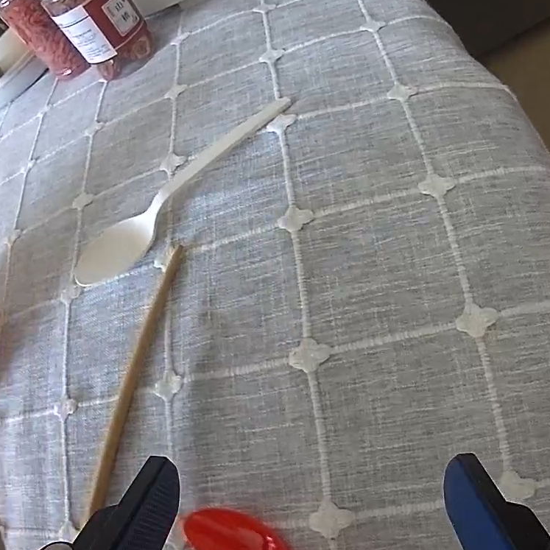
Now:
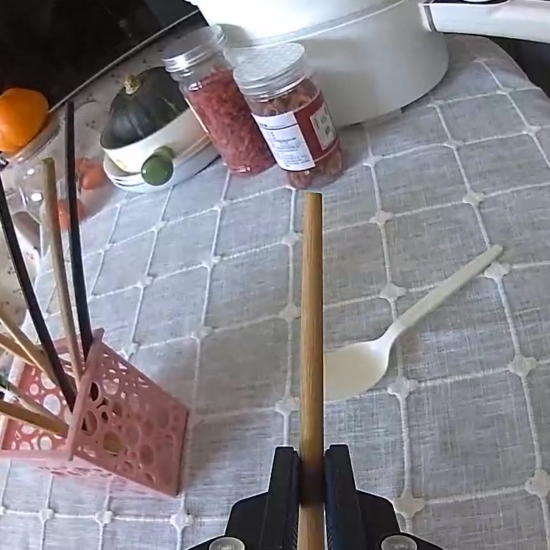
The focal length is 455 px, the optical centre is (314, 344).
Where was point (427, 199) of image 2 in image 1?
[224, 65]
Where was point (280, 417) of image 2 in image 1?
[63, 306]
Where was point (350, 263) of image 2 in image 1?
[140, 141]
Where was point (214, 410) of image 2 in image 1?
[17, 309]
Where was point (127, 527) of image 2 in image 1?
out of view
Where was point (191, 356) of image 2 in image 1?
[3, 261]
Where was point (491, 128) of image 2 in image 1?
out of view
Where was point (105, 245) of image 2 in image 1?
out of view
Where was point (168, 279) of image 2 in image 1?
out of view
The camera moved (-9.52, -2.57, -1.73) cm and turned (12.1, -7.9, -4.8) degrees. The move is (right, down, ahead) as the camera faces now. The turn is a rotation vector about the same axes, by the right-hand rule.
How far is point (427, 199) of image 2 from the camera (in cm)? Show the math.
Match in image 1: (224, 65)
Lens distortion: too large to triangulate
Depth by eye ≈ 32.7 cm
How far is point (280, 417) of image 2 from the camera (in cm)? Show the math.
Match in image 1: (63, 306)
Lens distortion: too large to triangulate
Depth by eye ≈ 28.0 cm
